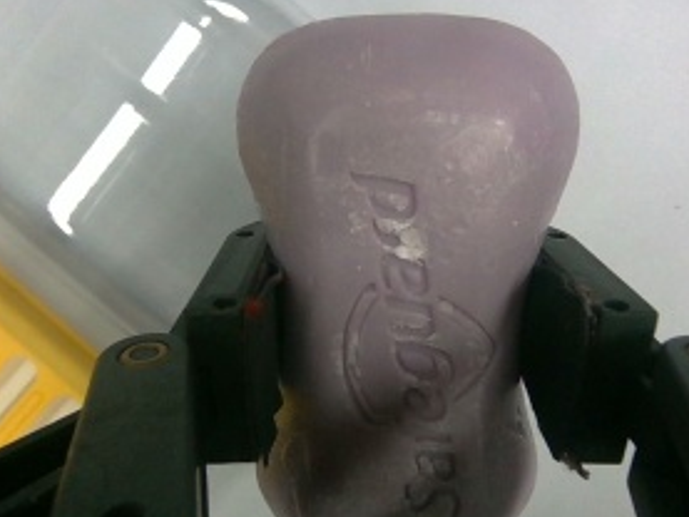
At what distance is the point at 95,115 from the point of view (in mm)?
158

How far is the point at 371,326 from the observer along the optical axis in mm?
81

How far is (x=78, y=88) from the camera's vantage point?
157 mm

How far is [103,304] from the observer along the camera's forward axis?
16.6 cm

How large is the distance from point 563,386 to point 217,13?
0.137m

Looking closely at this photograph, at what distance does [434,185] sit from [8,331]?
14.0cm

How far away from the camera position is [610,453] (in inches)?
3.06

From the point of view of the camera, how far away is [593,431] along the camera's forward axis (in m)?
0.077

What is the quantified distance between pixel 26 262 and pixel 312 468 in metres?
0.123

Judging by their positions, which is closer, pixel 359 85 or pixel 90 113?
pixel 359 85

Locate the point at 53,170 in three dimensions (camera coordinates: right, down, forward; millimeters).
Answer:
(-87, -27, 160)

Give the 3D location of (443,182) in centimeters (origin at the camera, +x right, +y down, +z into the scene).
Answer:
(1.4, -1.1, 7.5)

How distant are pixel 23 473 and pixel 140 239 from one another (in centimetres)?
10.5

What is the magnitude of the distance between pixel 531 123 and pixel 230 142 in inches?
4.15

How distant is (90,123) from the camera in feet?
0.520

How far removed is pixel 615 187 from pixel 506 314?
100 mm

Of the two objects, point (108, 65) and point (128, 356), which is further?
point (108, 65)

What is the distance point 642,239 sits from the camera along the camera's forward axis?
164 millimetres

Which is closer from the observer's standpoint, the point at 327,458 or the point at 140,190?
the point at 327,458

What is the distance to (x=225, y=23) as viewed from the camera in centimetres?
15.5

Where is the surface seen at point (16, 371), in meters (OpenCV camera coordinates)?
(-0.097, 0.033, 0.158)
